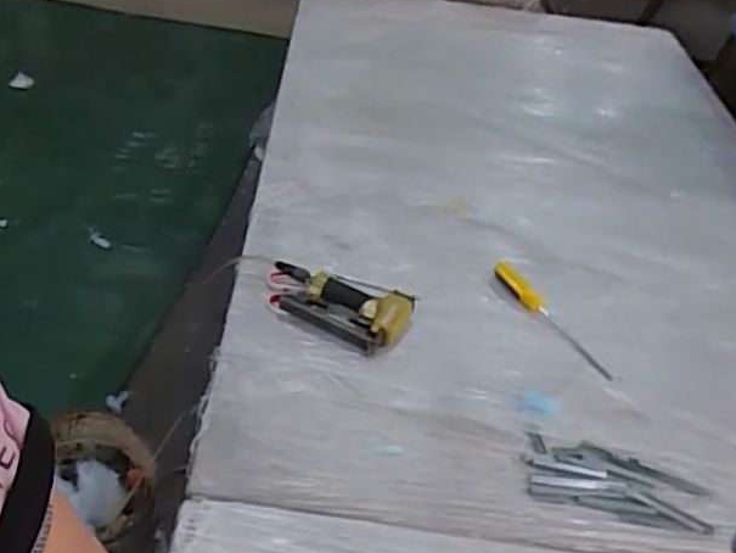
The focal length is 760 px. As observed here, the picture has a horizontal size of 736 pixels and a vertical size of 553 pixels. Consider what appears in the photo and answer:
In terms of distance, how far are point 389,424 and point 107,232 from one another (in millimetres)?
1507

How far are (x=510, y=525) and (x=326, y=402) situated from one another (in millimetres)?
299

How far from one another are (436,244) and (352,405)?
472mm

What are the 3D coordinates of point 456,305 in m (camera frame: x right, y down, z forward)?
(0.156, 0.052, 1.401)

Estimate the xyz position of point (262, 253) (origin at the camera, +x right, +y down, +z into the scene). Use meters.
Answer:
(-0.190, -0.040, 1.360)

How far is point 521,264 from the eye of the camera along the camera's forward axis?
4.832 feet

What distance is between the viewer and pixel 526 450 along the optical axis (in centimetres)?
113.1

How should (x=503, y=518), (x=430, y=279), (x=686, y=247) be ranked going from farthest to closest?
(x=686, y=247) → (x=430, y=279) → (x=503, y=518)

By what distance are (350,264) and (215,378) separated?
1.222ft

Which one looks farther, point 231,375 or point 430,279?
point 430,279

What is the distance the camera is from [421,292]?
4.569 feet

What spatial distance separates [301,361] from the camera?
3.915ft

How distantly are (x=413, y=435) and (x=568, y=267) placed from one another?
556mm

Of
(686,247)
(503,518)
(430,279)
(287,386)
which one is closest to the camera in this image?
(503,518)

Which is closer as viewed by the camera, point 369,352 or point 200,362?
point 369,352

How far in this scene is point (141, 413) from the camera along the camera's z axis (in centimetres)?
200.8

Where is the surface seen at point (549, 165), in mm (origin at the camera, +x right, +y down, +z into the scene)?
(416, -258, 1861)

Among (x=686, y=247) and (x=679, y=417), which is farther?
(x=686, y=247)

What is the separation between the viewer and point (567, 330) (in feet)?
4.489

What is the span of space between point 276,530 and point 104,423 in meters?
0.581

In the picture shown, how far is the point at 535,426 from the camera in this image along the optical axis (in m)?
1.161

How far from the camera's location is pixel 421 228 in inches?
60.20

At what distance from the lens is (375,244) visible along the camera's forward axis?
1.460m
